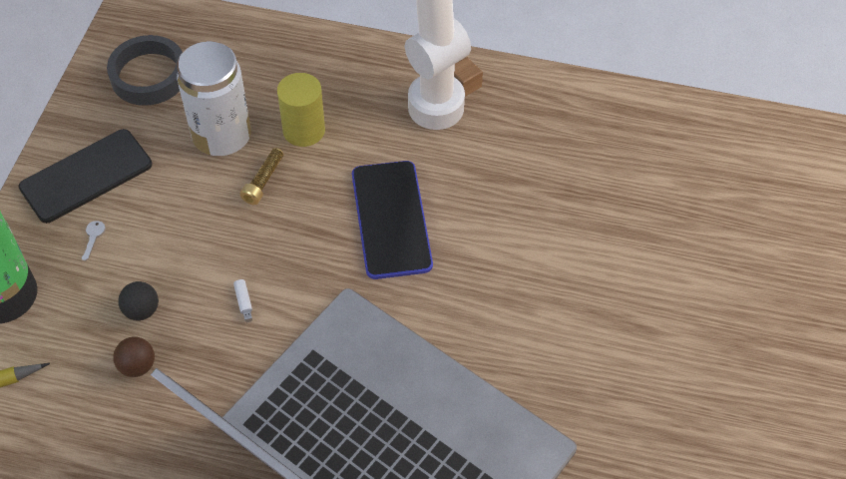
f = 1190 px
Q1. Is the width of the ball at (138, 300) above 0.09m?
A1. nope

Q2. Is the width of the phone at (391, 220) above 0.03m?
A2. yep

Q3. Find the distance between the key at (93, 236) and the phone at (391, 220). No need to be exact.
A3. My estimate is 0.3m.

